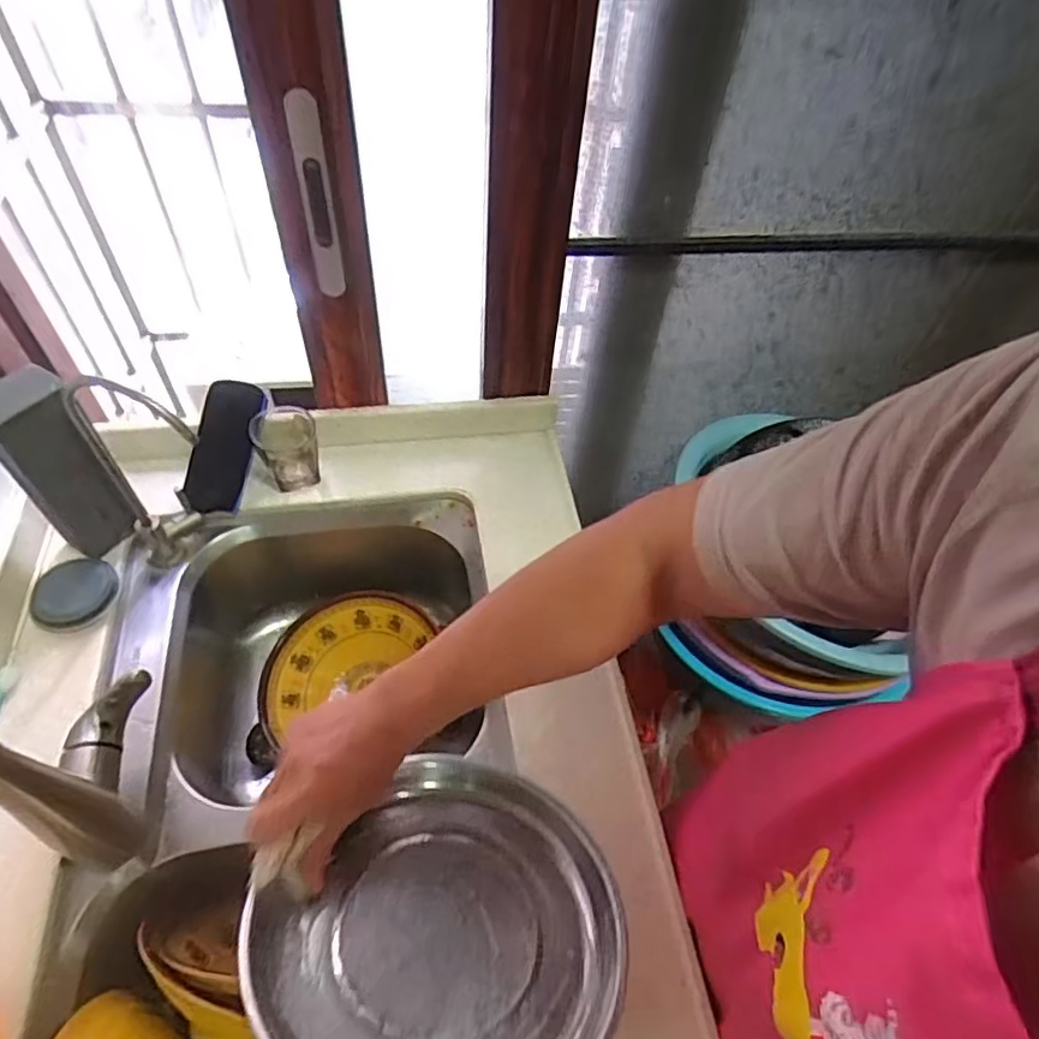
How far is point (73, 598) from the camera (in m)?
0.697
